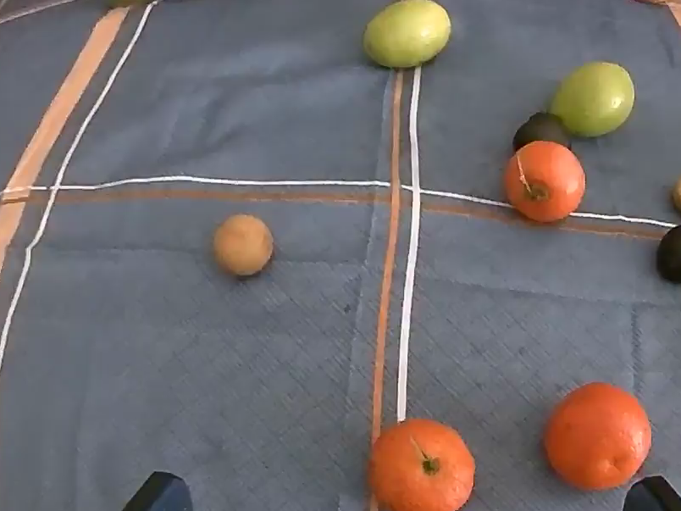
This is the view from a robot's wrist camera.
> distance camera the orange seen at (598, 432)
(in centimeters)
About 17 cm from the camera.
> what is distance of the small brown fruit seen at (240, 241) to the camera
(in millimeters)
Maybe 210 mm.
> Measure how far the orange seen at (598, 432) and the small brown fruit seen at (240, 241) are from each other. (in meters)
My estimate is 0.16 m.
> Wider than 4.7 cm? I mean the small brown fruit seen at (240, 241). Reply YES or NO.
NO
